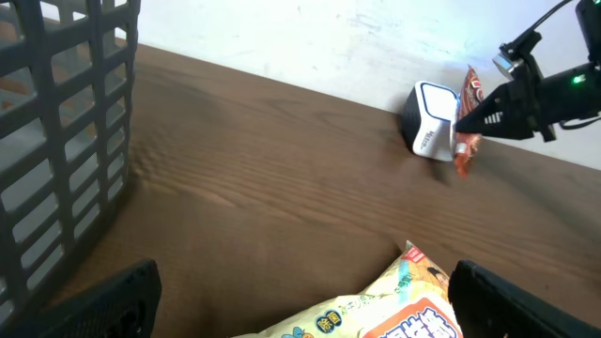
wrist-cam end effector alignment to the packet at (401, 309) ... Right: 73mm, down: 118mm
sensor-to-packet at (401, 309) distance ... 223mm
